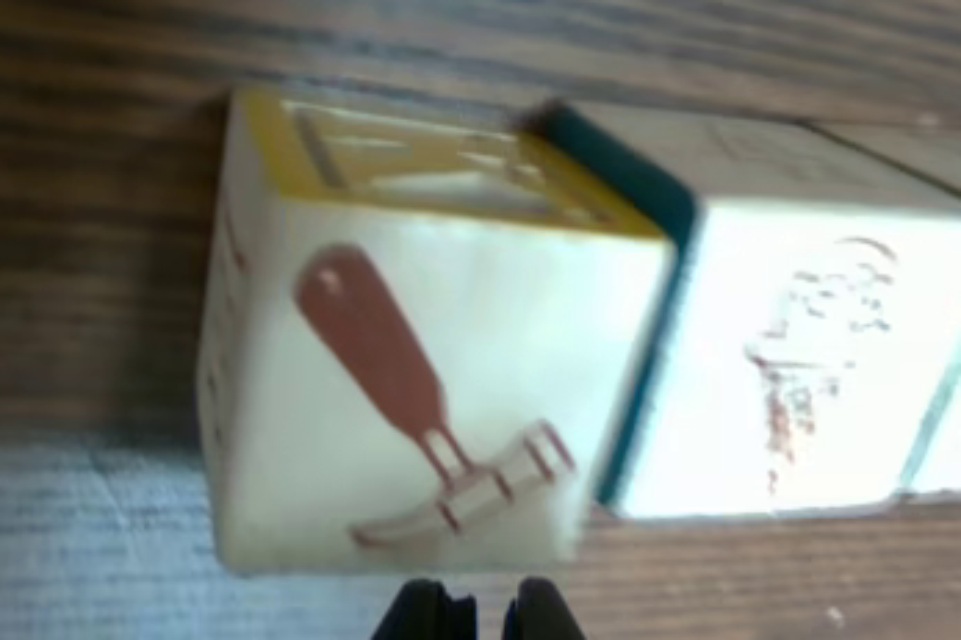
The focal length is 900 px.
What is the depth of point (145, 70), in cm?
7.7
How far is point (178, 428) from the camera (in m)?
0.094
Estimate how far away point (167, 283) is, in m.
0.086
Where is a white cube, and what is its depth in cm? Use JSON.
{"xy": [834, 253], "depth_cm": 7.1}
